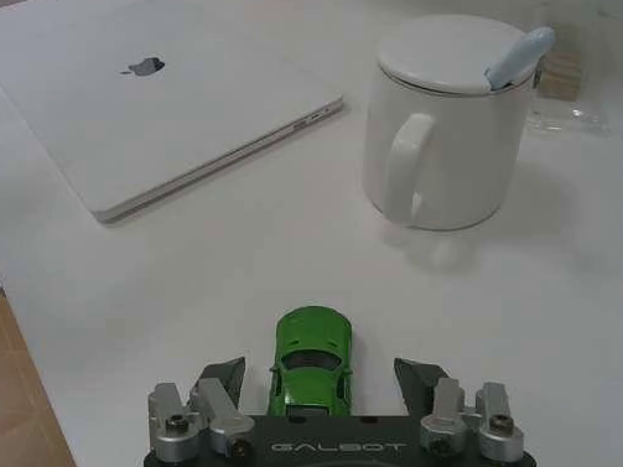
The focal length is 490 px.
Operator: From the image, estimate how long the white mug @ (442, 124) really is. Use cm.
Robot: Around 12.3 centimeters.
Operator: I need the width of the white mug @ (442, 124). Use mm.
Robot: Around 86 millimeters.
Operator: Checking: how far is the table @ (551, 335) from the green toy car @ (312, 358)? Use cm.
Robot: Around 12.6 centimeters.
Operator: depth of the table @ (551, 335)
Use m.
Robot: Around 0.248 meters.
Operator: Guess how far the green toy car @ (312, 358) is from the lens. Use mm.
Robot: Around 226 millimeters.
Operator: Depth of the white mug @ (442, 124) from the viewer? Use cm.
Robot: Around 24.4 centimeters.
